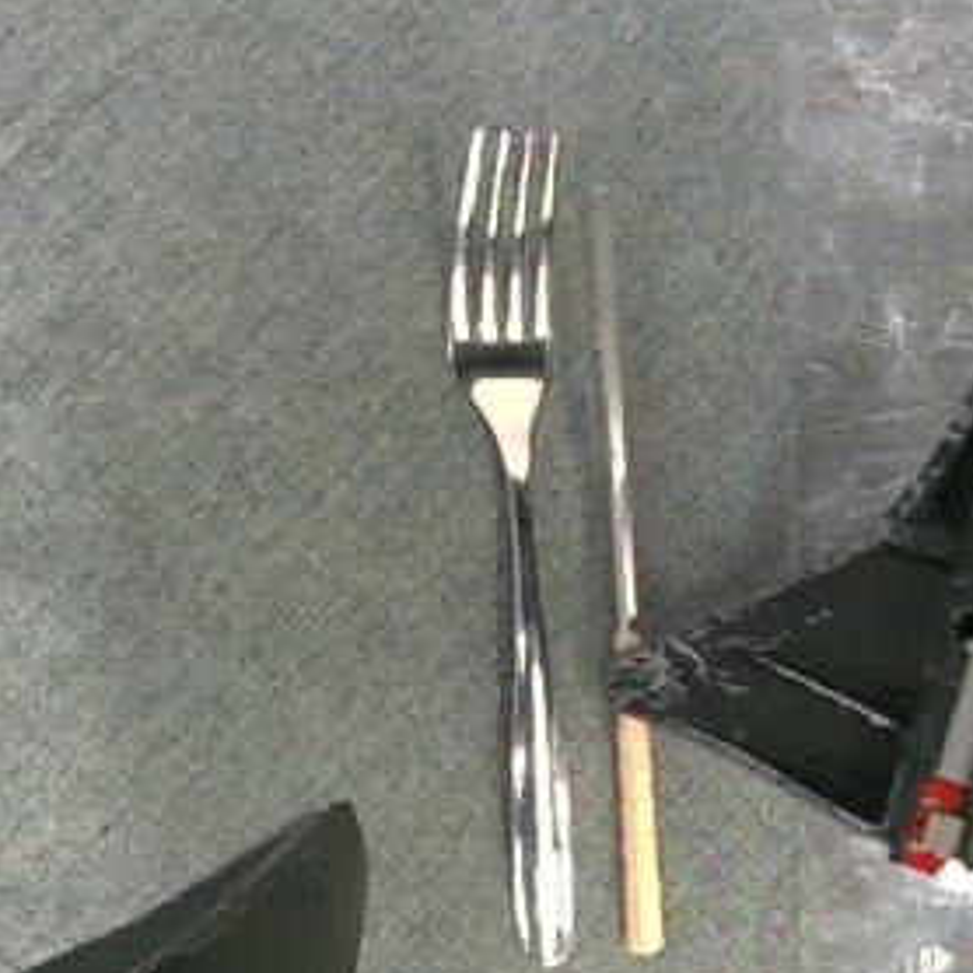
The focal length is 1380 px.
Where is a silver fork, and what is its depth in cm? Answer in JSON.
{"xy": [505, 222], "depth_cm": 32.5}
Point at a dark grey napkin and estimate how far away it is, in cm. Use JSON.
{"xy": [22, 463], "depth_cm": 28.6}
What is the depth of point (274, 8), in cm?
30.4
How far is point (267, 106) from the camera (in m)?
0.304
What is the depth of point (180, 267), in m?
0.297
